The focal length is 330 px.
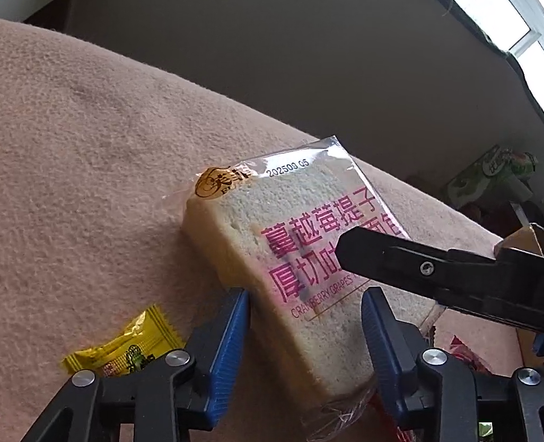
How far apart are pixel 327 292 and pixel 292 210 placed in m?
0.04

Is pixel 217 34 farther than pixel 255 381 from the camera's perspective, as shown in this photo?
Yes

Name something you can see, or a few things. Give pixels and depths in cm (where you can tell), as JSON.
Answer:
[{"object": "pink fleece blanket", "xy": [20, 156]}, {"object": "small yellow sachet", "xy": [126, 346], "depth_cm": 10.3}]

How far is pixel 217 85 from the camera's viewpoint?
0.66 meters

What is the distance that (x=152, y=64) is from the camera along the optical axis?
601 mm

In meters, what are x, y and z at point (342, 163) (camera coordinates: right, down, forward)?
(0.035, -0.029, 0.161)

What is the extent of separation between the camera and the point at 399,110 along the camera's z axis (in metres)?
0.71

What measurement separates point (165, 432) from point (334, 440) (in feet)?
0.35

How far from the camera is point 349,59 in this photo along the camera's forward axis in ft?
1.98

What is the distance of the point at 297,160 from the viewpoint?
6.04 inches

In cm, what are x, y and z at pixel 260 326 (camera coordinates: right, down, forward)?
(-0.5, 4.0, 11.9)

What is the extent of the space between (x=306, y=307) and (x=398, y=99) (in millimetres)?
705

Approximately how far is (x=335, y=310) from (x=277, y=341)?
0.083 feet

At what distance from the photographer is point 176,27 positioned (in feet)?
1.77

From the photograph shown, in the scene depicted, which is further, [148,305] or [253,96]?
[253,96]

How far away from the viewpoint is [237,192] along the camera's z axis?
13.5cm

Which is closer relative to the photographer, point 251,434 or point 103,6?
point 251,434

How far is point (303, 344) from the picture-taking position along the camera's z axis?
0.359ft
